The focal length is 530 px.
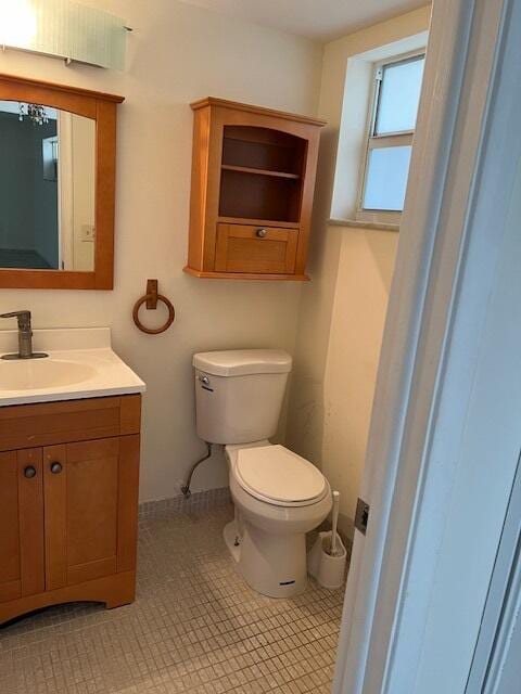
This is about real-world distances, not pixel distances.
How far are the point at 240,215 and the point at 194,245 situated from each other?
0.26m

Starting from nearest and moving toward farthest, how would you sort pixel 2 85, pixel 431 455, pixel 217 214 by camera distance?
pixel 431 455 → pixel 2 85 → pixel 217 214

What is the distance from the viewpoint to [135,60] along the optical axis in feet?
6.48

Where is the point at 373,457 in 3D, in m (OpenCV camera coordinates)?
(0.17, 0.17, 0.81)

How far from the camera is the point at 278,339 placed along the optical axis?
2602mm

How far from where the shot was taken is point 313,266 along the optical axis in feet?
8.14

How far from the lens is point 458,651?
0.89 metres

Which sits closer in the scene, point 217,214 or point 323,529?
point 217,214

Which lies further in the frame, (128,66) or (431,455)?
(128,66)

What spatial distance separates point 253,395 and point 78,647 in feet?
3.66

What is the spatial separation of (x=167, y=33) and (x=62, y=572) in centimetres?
200

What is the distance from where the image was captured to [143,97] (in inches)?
79.4

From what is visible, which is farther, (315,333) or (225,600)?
(315,333)

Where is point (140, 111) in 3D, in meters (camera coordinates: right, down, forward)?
(-0.46, -0.91, 2.02)

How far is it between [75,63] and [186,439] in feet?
5.26

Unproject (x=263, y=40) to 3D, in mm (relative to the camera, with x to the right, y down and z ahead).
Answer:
(11, -1269, 2174)

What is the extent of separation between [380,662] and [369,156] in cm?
202

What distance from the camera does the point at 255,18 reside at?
6.84ft

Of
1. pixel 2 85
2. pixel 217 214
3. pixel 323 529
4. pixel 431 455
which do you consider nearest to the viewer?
pixel 431 455

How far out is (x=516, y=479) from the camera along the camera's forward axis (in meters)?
0.83

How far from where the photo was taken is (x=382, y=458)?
0.79m

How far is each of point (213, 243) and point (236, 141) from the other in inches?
18.6

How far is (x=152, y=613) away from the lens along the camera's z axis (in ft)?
6.27
